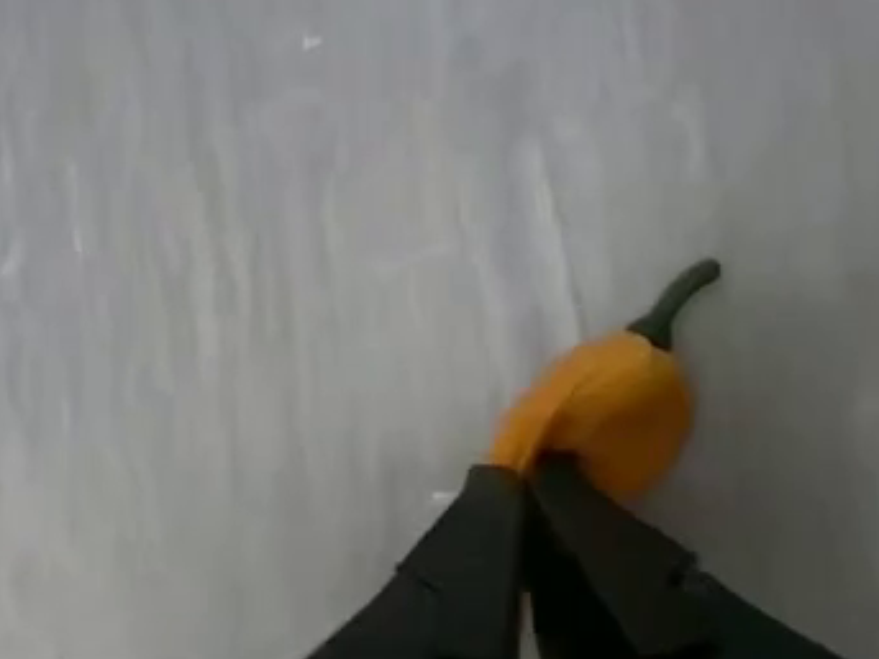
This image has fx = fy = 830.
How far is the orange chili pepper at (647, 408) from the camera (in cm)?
10.0
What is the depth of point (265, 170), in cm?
11.0
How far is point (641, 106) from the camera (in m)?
0.098
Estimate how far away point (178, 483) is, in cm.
11.4
